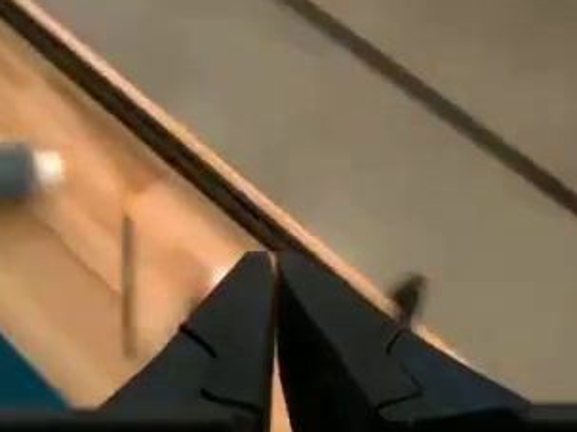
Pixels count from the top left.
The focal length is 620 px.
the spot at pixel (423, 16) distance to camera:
6.9 ft.
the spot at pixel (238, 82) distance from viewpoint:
5.9 ft.
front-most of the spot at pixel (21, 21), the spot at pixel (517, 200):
The spot at pixel (21, 21).
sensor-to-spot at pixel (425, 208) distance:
5.7 ft.
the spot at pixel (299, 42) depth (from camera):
6.3 ft.
